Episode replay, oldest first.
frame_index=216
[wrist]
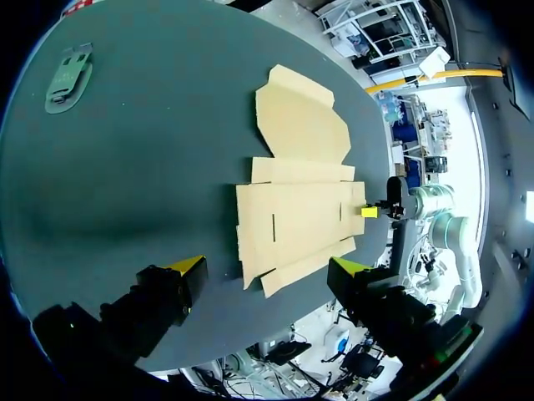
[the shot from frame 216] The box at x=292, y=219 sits 11.4 inches from the camera.
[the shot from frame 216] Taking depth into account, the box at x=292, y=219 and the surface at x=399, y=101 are 180.7 inches apart.
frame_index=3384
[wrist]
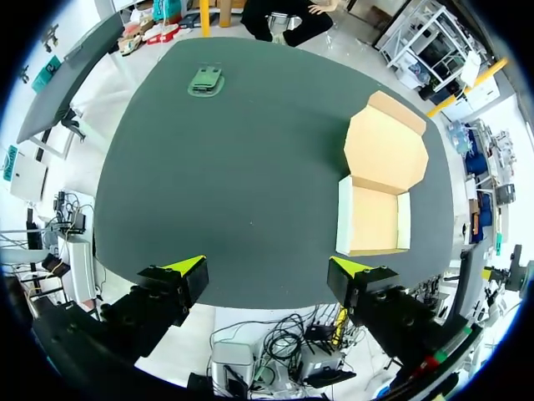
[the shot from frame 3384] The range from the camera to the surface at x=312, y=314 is 35.4 inches.
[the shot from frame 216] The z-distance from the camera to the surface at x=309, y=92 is 12.6 inches.
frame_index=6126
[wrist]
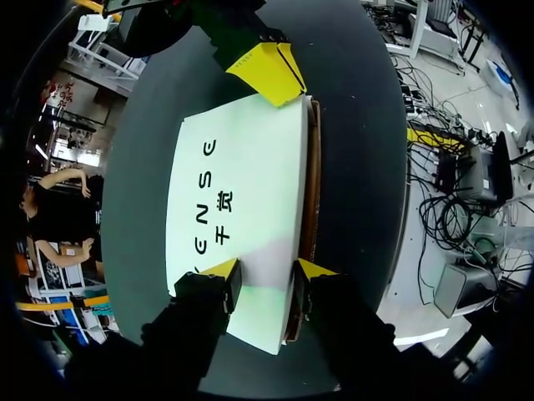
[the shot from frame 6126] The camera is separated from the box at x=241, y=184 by 4.2 inches.
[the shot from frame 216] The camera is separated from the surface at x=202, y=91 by 7.8 inches.
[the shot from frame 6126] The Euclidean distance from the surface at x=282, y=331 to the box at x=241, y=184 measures 3.9 inches.
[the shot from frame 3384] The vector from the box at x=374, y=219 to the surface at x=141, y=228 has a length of 18.8 inches.
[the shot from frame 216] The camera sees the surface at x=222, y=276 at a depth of 8.6 inches.
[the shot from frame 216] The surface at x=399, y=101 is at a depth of 111.9 inches.
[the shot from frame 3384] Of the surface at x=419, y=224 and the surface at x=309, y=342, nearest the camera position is the surface at x=419, y=224.
